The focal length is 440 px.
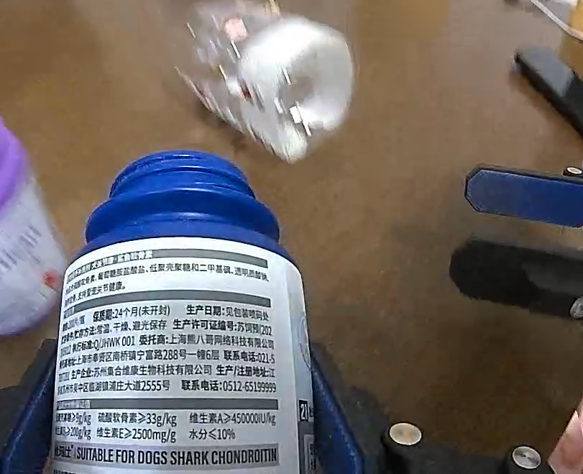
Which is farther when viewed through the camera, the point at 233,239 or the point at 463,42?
the point at 463,42

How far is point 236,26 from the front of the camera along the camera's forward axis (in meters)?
0.22

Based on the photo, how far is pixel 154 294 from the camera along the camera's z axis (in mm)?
85

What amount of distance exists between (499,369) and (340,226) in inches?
4.14

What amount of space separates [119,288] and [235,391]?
0.03 meters

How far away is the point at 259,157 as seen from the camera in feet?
0.80

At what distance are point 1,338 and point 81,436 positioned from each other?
119mm

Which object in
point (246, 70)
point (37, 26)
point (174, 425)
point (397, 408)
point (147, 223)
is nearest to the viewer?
point (174, 425)

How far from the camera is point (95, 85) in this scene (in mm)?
278

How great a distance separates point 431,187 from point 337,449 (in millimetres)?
189

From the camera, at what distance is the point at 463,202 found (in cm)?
24.3

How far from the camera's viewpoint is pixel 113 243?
0.09 meters

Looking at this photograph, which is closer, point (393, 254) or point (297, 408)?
point (297, 408)

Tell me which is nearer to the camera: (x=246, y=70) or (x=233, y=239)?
(x=233, y=239)

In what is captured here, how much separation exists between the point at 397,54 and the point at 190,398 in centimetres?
34.0

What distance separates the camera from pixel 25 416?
0.237ft

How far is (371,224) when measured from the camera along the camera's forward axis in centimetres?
22.4

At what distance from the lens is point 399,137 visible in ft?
0.89

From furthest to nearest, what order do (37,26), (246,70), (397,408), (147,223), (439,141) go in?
(37,26) > (439,141) > (246,70) > (397,408) > (147,223)

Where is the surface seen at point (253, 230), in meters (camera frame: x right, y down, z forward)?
(-0.009, -0.002, 0.103)

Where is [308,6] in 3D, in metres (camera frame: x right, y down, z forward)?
(0.026, -0.219, 0.387)

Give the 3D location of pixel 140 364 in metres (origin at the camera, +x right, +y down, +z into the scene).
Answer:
(-0.028, 0.024, 0.078)

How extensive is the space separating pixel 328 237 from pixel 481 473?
5.85 inches
